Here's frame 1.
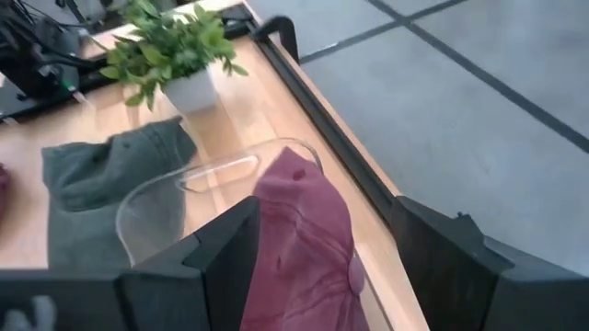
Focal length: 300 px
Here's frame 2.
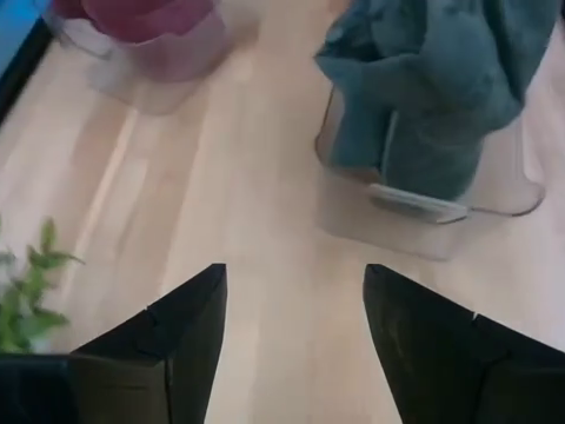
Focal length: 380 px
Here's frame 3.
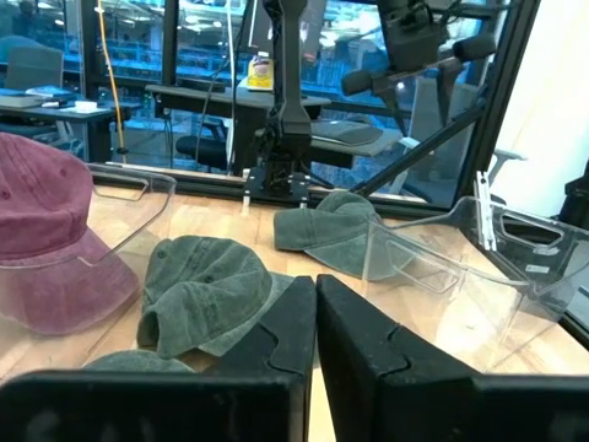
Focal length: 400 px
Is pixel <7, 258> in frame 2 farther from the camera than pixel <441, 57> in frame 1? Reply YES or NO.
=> NO
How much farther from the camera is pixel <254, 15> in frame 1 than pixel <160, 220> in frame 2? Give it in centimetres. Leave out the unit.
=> 21.1
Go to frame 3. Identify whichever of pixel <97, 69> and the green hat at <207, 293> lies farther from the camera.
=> pixel <97, 69>
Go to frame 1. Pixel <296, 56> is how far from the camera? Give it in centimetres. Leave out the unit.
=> 56.2
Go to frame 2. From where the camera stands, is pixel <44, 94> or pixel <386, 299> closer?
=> pixel <386, 299>
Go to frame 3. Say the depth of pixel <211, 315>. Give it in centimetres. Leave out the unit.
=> 31.4
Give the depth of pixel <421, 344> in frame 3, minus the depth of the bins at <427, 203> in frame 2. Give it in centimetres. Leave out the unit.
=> -30.2
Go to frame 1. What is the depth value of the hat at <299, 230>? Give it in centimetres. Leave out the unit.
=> 16.9
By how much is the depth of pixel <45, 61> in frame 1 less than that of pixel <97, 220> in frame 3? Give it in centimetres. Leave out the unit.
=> 10.5
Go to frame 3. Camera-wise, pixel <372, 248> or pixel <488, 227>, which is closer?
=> pixel <372, 248>
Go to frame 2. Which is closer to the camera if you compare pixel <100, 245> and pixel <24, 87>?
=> pixel <100, 245>
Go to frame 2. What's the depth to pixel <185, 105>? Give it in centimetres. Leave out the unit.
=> 44.4
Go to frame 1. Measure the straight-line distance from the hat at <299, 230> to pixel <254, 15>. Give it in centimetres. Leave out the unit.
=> 53.1
